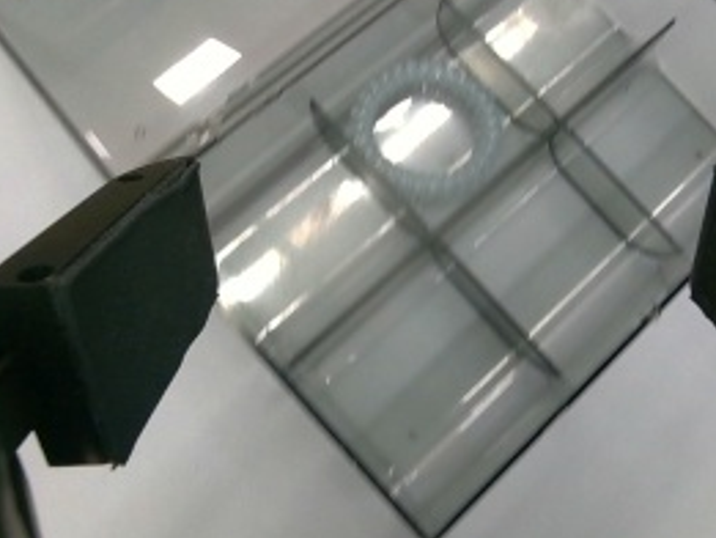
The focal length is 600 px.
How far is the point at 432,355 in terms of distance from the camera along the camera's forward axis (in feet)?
0.675

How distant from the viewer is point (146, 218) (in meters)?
0.081

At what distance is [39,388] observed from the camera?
72 mm

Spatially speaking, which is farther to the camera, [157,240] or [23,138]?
[23,138]

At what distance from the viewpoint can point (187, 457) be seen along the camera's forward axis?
0.662ft

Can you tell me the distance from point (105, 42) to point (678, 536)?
0.266 meters

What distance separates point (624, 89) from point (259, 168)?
0.141 m

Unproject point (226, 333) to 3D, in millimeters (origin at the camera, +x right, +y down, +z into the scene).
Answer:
(-44, 22, 207)

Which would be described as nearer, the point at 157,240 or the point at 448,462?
the point at 157,240

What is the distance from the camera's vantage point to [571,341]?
205 mm

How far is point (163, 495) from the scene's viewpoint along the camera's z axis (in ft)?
0.657

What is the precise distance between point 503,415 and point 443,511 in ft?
0.123

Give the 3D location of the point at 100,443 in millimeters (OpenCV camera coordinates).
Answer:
(-31, 21, 75)

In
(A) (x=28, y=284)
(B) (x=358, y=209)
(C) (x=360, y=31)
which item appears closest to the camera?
(A) (x=28, y=284)

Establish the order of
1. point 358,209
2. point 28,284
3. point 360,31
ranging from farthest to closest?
point 358,209 > point 360,31 > point 28,284

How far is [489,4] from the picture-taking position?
0.221m

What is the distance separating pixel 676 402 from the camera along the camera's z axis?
0.203 metres

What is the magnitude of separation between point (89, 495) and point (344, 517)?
81 mm

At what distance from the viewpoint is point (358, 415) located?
0.664 feet

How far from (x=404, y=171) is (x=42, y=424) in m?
0.155

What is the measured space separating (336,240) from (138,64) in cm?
9.5

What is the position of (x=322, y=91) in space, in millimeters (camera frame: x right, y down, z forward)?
(-12, -60, 200)

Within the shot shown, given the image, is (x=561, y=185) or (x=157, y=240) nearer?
(x=157, y=240)
